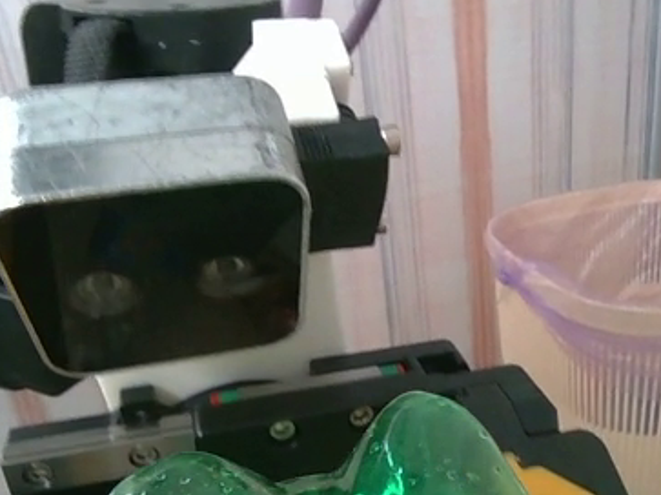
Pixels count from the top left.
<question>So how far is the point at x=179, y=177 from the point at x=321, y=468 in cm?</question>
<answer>7.2</answer>
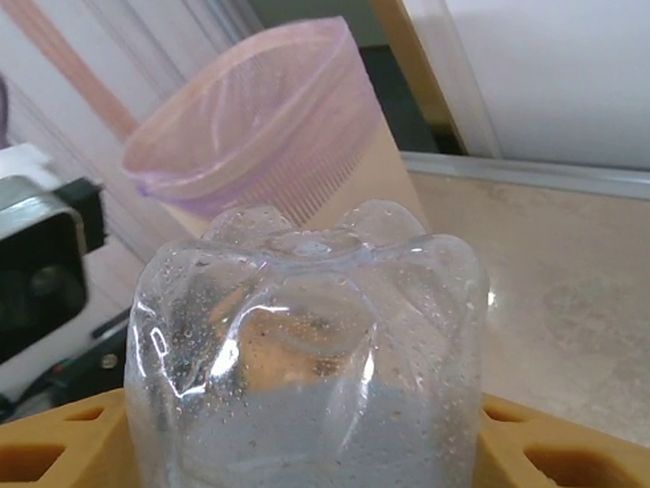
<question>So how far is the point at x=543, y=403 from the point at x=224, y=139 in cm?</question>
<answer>45.8</answer>
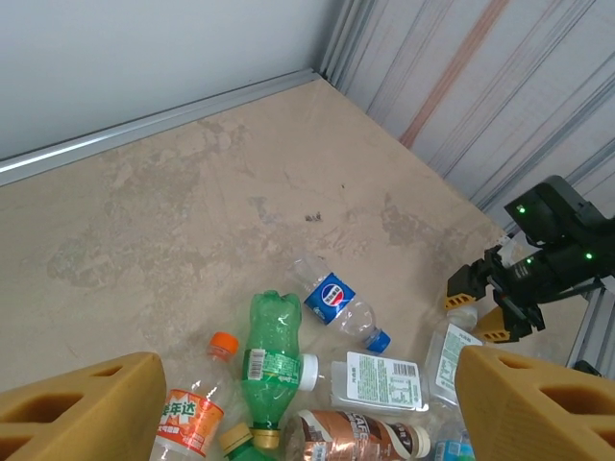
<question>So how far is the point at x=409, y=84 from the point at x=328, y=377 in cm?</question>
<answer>62.9</answer>
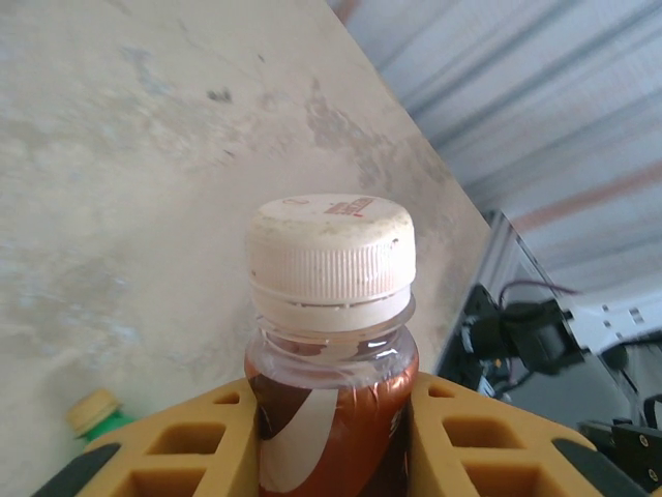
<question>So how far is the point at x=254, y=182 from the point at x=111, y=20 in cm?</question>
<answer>21.7</answer>
